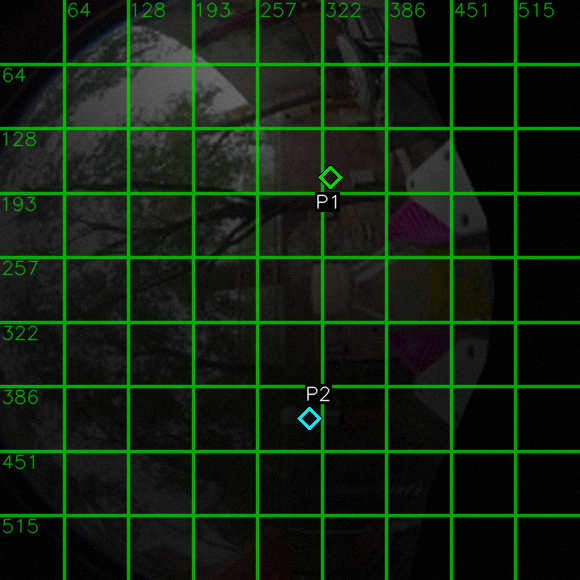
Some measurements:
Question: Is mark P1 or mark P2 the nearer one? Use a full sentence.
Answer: In the comparison between mark P1 and mark P2, the closer to the camera is mark P2.

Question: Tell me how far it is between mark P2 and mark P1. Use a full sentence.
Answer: The distance of mark P2 from mark P1 is about 13.4 ft.

